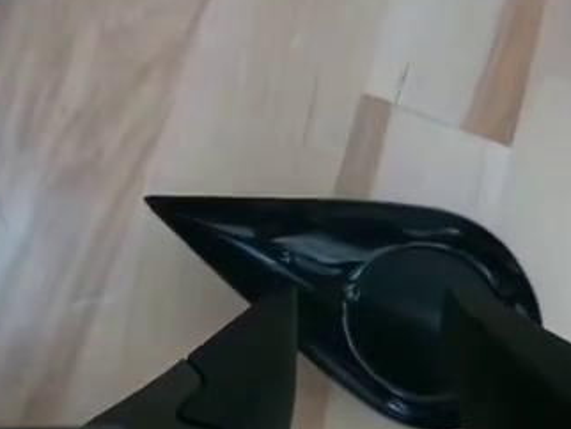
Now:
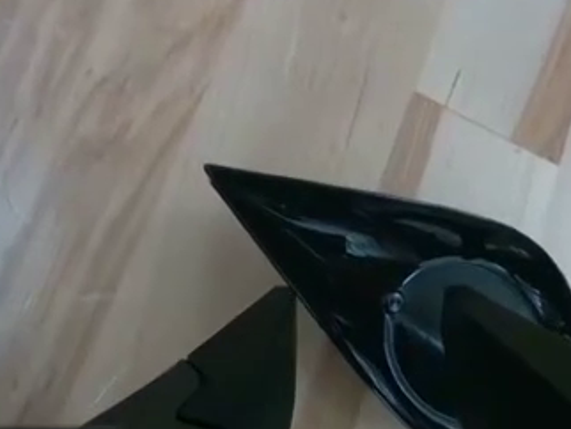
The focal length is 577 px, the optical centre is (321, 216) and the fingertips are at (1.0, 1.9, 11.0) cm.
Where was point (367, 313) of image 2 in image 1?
[324, 305]
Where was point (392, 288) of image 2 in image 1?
[348, 279]
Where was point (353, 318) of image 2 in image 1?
[309, 311]
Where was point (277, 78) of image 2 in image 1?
[233, 96]
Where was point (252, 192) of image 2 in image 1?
[198, 214]
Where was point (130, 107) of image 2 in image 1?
[102, 136]
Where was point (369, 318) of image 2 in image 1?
[327, 309]
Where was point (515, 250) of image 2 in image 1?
[466, 234]
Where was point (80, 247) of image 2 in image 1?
[68, 259]
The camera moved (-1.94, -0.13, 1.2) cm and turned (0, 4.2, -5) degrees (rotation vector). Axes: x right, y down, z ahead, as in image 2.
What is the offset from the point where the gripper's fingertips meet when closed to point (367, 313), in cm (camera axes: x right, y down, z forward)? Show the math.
Match in image 1: (324, 305)
Lens distortion: small
Without the rotation = (324, 305) rotated by (0, -4.2, 5) degrees = (274, 303)
Shift in x = 274 - 367 = -93 px
Pixels from centre = 274 - 321 = -47 px
Depth = (focal length * move right - pixels from centre * move ahead) / shift = (577 * (-1.94) - (-47) * 1.2) / (-93) = (-1119.38 - (-56.4)) / (-93) = -1062.98 / (-93) = 11.4 cm
Right of the camera = (x - centre x) * depth / focal length = (367 - 321) * 11.4 / 577 = 0.9 cm
Down from the camera = (y - centre y) * depth / focal length = (313 - 216) * 11.4 / 577 = 1.9 cm
From the fingertips = (right, down, depth) - fingertips = (0.9, 1.9, 11.4) - (1.0, 1.9, 11.0) = (-0.1, 0.0, 0.4) cm
Between the fingers? yes
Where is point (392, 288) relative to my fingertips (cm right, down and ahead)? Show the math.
Match in image 1: (348, 279)
Lens distortion: small
Without the rotation = (348, 279) rotated by (0, -4.2, 5) degrees = (300, 279)
Shift in x = 300 - 392 = -92 px
Pixels from centre = 300 - 321 = -21 px
Depth = (focal length * move right - pixels from centre * move ahead) / shift = (577 * (-1.94) - (-21) * 1.2) / (-92) = (-1119.38 - (-25.2)) / (-92) = -1094.18 / (-92) = 11.9 cm
Right of the camera = (x - centre x) * depth / focal length = (392 - 321) * 11.9 / 577 = 1.5 cm
Down from the camera = (y - centre y) * depth / focal length = (288 - 216) * 11.9 / 577 = 1.5 cm
From the fingertips = (right, down, depth) - fingertips = (1.5, 1.5, 11.9) - (1.0, 1.9, 11.0) = (0.5, -0.4, 0.9) cm
Between the fingers? maybe
